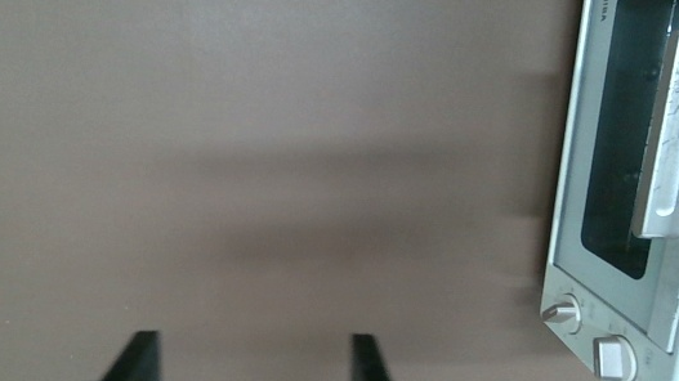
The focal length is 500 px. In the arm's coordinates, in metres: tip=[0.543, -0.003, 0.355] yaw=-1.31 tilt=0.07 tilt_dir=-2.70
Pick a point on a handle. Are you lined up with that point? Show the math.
Handle: at (677, 129)
Going straight down, the gripper lands at: (280, 158)
Offset right in the picture ≈ 0.259 m
Offset up in the picture ≈ 0.046 m
Picture right, in the arm's axes = (cos(yaw), sin(yaw)) = (cos(-1.31), sin(-1.31)) = (0.258, -0.966)
Picture up, in the arm's axes = (-sin(yaw), cos(yaw)) = (0.966, 0.258)
Move = offset right × picture right + offset up × picture up = 0.259 × (0.258, -0.966) + 0.046 × (0.966, 0.258) = (0.111, -0.238) m
New position = tip + move = (0.543, -0.003) + (0.111, -0.238) = (0.654, -0.241) m
Length of the move = √(0.111² + (-0.238)²) = 0.263 m
Lined up (within 0.02 m)? 0.263 ≥ 0.02, so no
